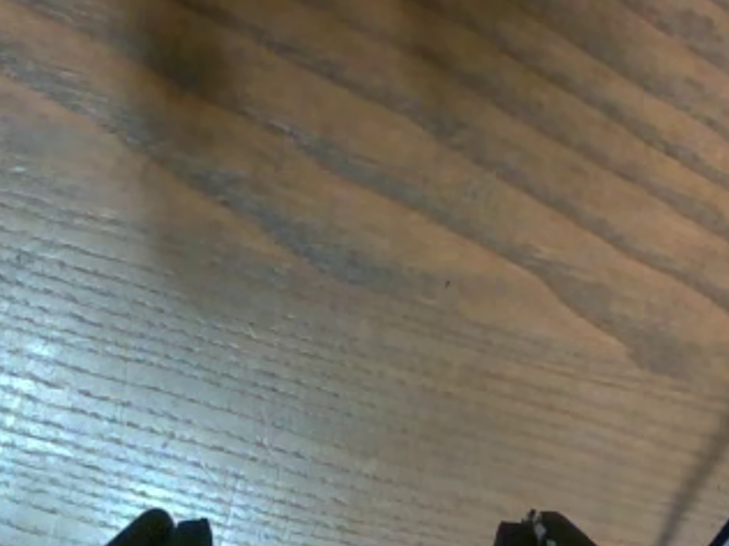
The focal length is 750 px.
Operator: Checking: how far is the point at 213,450 from my camera right now? I need it in centimeters.
Robot: 16.8 centimetres
Operator: Checking: how far is the point at 81,540 from my camera right now? I need it in centimeters.
Robot: 16.6 centimetres
Operator: Checking: how far is the point at 414,224 from my camera right now? I need it in centimeters.
Robot: 16.7 centimetres
Operator: Checking: how far is the point at 146,468 from my camera right now? I need it in centimeters.
Robot: 16.5 centimetres
